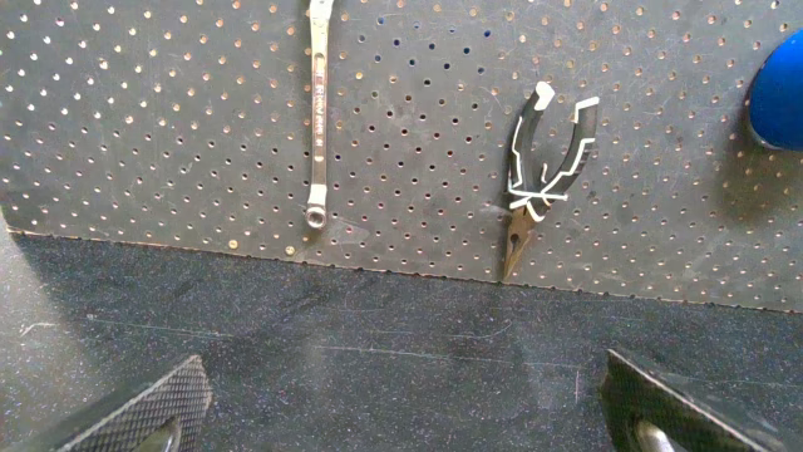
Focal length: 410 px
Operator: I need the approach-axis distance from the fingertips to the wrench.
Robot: about 243 mm
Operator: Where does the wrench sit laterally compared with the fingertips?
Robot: 72 mm left
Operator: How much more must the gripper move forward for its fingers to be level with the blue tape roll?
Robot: about 255 mm
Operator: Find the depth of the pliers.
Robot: about 320 mm
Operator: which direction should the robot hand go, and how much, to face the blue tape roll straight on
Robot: 259 mm right; 42 mm up
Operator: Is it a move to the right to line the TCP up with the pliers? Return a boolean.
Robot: true
